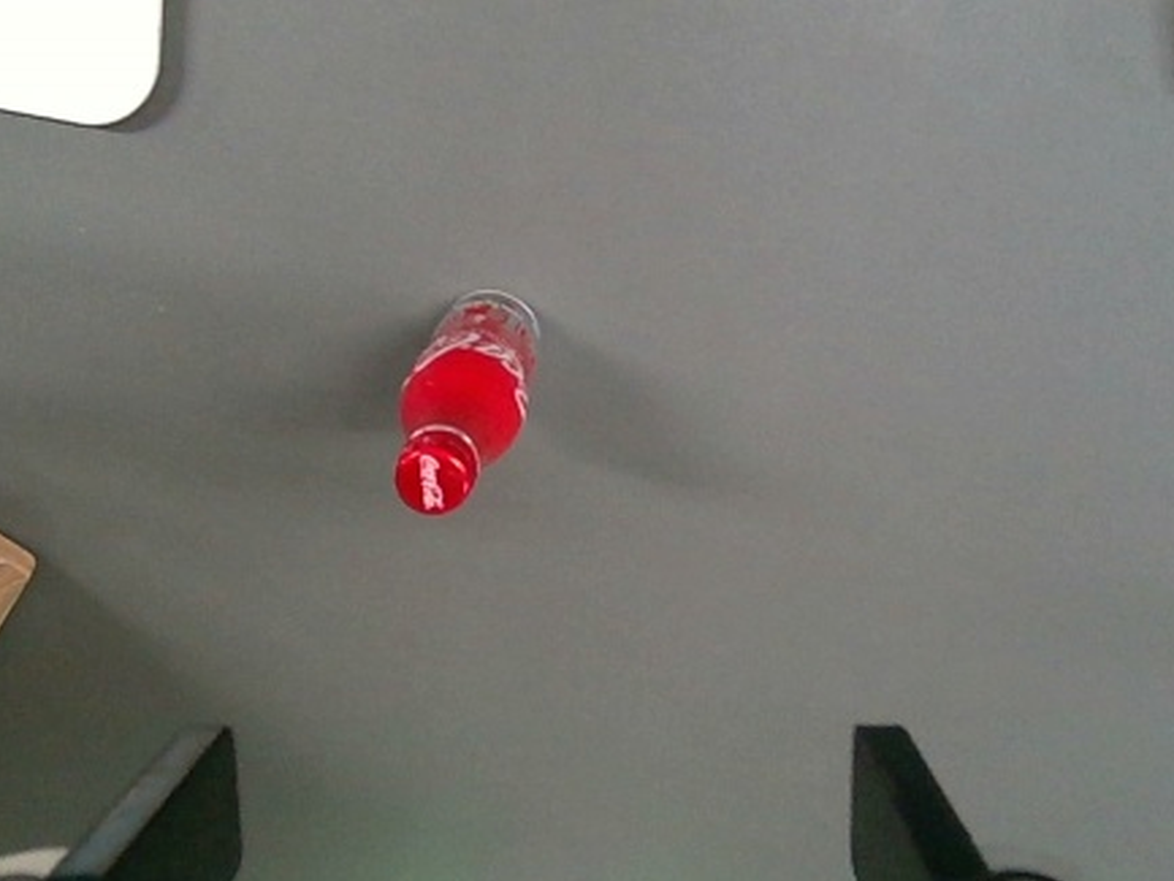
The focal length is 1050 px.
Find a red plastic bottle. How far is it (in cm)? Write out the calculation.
Location: (462, 402)
Endpoints: (413, 373), (516, 433)
Span in pixels = sqrt((516 - 413)^2 + (433 - 373)^2) = 119 px
Real span ≈ 4.9 cm
Depth = focal length * real span / span in pixels = 1050 * 4.9 / 119 = 43.2 cm
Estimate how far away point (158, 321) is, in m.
0.546
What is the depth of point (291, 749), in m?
0.630
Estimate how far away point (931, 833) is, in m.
0.109
